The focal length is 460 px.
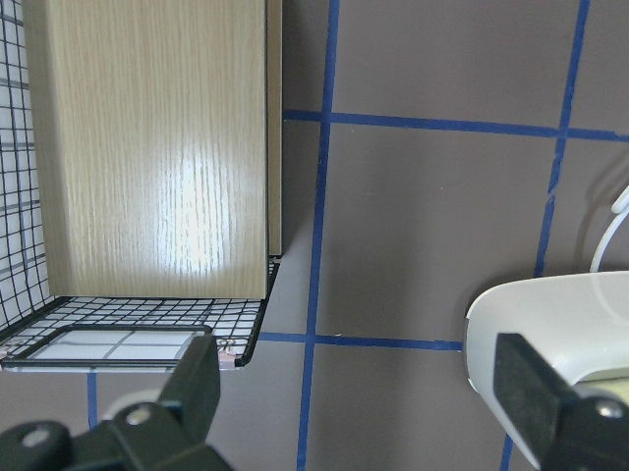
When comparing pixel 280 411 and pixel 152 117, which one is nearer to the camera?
pixel 152 117

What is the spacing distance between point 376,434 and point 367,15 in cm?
44.4

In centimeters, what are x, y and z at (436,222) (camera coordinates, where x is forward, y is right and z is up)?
(47.9, 12.6, 1.6)

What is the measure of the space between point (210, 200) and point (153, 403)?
316 millimetres

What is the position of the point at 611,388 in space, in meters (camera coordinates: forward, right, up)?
(0.368, 0.239, -0.123)

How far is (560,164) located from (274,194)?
29.8cm

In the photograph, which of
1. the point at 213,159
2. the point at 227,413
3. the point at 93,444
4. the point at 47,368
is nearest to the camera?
the point at 93,444

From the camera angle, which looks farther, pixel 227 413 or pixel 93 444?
pixel 227 413

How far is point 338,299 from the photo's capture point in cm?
48.6

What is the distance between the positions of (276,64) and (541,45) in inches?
10.52

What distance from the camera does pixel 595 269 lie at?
18.97 inches

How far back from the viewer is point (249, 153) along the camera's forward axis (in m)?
0.426

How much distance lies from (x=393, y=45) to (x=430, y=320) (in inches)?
11.34

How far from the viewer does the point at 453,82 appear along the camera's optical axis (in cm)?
46.2

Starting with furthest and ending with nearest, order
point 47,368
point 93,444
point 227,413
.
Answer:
point 227,413 → point 47,368 → point 93,444

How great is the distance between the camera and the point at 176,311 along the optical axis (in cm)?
40.4

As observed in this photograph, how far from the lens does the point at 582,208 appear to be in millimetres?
479

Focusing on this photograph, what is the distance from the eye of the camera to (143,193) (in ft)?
1.248

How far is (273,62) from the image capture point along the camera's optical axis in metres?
0.432

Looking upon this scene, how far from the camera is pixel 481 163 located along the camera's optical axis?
472mm

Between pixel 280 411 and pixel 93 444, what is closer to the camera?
pixel 93 444

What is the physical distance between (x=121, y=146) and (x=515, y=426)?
1.134ft

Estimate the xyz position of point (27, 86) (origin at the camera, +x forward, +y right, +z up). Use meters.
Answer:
(0.380, -0.243, 0.126)
